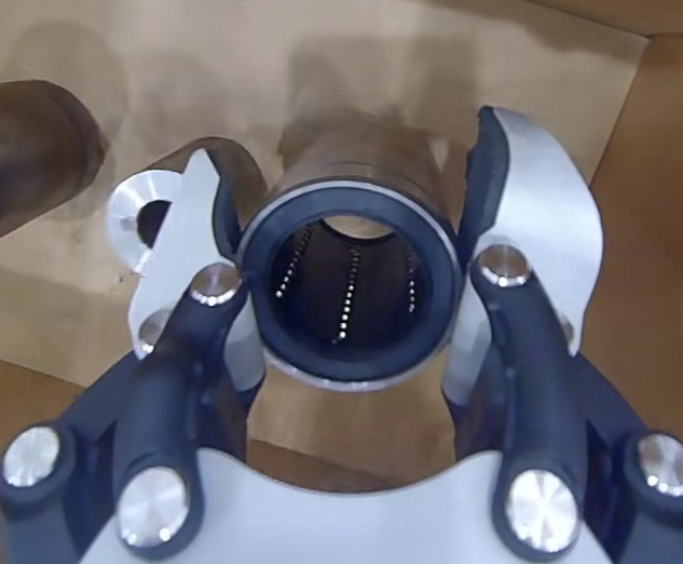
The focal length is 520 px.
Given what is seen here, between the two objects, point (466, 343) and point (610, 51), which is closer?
point (466, 343)

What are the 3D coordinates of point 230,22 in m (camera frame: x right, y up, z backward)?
(-0.043, 0.094, -0.175)

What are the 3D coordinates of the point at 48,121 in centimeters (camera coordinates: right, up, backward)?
(-10.5, 5.5, -17.6)

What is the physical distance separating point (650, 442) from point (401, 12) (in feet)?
0.493

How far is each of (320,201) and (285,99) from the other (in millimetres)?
101

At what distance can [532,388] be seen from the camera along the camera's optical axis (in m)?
0.073

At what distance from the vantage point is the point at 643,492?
0.231 ft

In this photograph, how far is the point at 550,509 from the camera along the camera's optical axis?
6.2 centimetres

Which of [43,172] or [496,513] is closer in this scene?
[496,513]

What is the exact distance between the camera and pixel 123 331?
0.241 meters

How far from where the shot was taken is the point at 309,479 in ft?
0.818

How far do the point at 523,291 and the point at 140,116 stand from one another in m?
0.172

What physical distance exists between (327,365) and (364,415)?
0.147 metres

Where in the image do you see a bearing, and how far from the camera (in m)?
[346,366], 0.106 m

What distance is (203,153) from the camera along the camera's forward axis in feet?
0.370

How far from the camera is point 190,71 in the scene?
0.186 metres

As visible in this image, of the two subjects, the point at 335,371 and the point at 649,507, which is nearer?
the point at 649,507

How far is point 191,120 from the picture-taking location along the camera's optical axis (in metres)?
0.194
